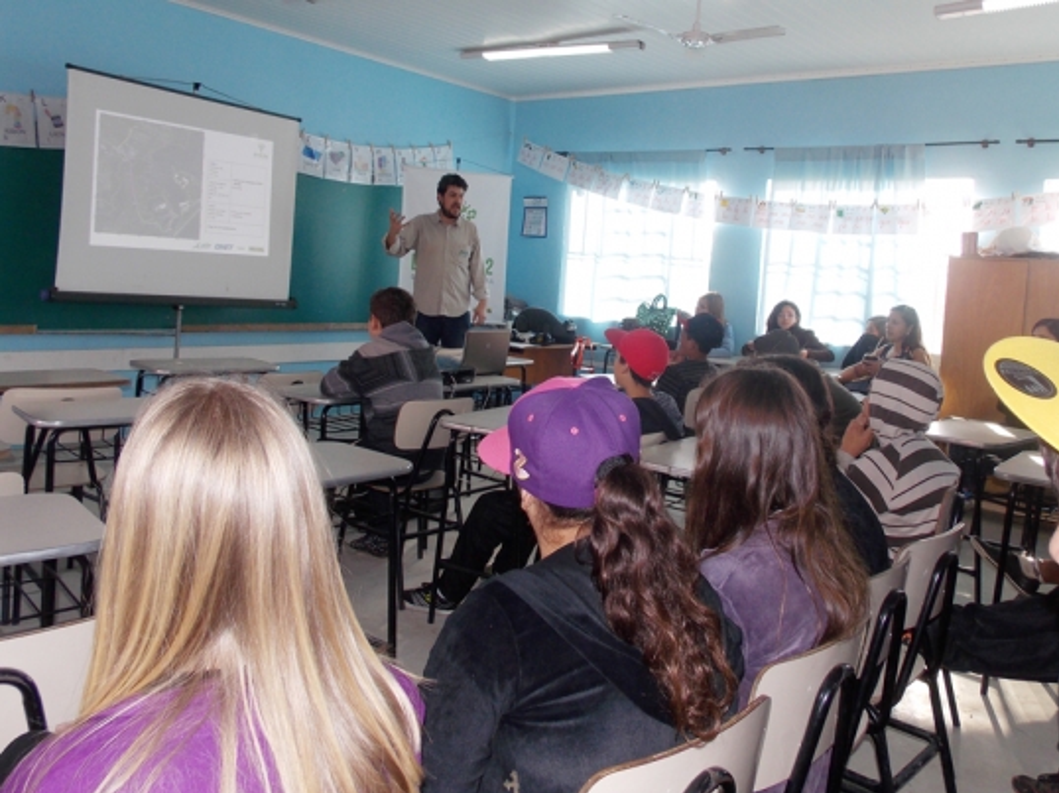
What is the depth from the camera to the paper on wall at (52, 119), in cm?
545.3
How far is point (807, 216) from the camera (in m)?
7.348
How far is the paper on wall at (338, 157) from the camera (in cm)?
717.2
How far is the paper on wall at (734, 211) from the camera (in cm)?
773.0
